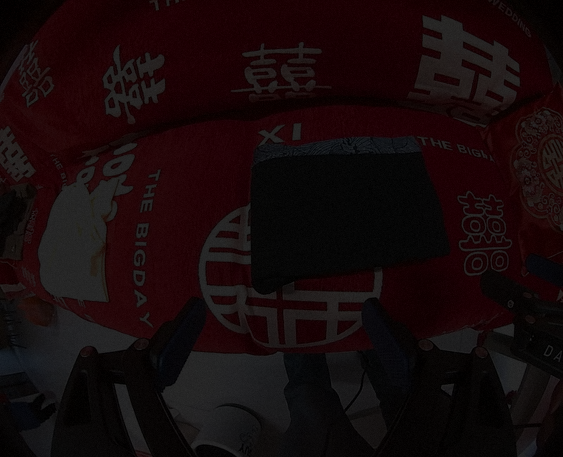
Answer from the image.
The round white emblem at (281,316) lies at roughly 0.34 m from the camera.
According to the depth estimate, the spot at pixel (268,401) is 0.75 m from the camera.
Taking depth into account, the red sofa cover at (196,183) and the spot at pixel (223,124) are 0.16 m apart.
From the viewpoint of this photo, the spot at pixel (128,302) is 0.36 m away.
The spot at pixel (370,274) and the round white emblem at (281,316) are 0.16 m apart.
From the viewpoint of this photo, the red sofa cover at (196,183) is 0.40 m away.
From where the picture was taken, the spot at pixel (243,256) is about 0.38 m away.
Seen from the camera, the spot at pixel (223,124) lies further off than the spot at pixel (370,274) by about 0.12 m.
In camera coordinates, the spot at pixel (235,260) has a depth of 0.37 m.
